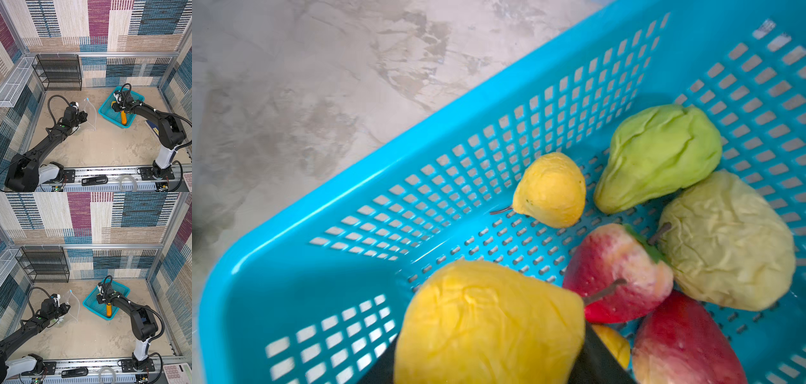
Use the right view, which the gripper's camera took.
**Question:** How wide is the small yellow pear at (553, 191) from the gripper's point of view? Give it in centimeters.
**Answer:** 4.8 cm

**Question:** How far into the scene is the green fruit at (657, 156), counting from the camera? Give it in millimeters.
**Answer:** 145 mm

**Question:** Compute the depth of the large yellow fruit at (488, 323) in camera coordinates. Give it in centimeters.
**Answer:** 6.0 cm

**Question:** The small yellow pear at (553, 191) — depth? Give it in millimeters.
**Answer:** 152 mm

